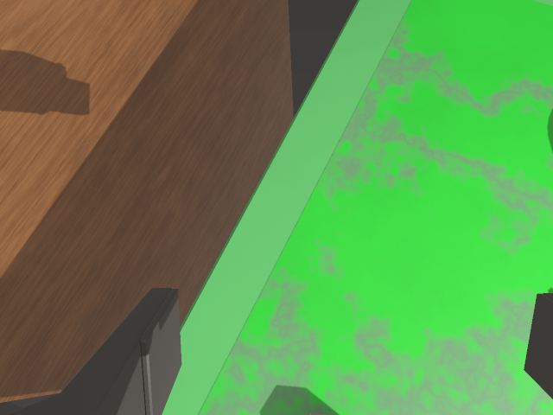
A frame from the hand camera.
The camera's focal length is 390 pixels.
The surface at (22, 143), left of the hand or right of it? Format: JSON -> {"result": "left"}
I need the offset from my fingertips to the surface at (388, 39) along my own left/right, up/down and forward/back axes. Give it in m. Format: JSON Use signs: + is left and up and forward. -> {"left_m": -0.057, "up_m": 0.109, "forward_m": 0.199}
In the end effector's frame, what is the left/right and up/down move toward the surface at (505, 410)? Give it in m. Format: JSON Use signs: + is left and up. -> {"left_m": -0.090, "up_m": -0.084}
